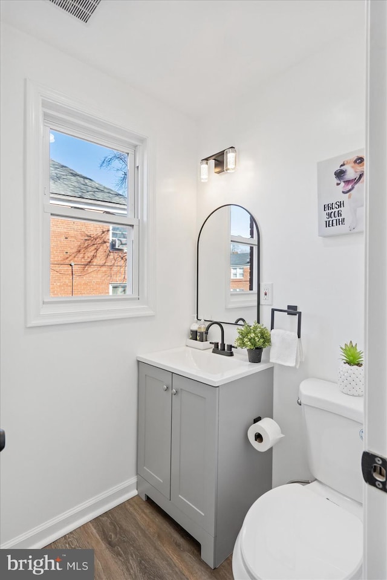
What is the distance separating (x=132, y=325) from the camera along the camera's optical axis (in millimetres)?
1997

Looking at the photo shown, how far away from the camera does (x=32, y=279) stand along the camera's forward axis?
1.58m

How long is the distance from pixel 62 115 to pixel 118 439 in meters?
1.92

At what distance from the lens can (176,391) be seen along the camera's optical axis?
5.63ft

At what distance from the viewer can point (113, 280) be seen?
6.73 ft

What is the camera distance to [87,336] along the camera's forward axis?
5.90 feet

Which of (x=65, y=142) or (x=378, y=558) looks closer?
(x=378, y=558)

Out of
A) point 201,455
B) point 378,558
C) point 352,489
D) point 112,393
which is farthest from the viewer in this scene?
point 112,393

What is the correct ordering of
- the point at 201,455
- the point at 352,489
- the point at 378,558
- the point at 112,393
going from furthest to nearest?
the point at 112,393 → the point at 201,455 → the point at 352,489 → the point at 378,558

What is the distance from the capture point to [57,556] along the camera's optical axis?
59.7 inches

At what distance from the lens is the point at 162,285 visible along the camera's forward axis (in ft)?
7.12

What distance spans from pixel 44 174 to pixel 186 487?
1846 millimetres

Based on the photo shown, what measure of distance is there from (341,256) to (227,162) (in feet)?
3.17

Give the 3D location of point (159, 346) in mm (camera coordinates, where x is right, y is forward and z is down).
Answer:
(-232, 2146, 381)

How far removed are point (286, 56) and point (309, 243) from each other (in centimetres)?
101

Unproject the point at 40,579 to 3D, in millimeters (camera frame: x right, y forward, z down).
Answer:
(-649, 1345, 1230)

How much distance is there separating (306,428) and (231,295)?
927 mm

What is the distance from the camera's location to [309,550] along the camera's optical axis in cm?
105

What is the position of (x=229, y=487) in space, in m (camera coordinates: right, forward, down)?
(0.18, 1.57, 0.98)

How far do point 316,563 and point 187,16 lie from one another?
2.21 meters

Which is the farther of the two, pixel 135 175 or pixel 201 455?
pixel 135 175

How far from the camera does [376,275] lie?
0.56m
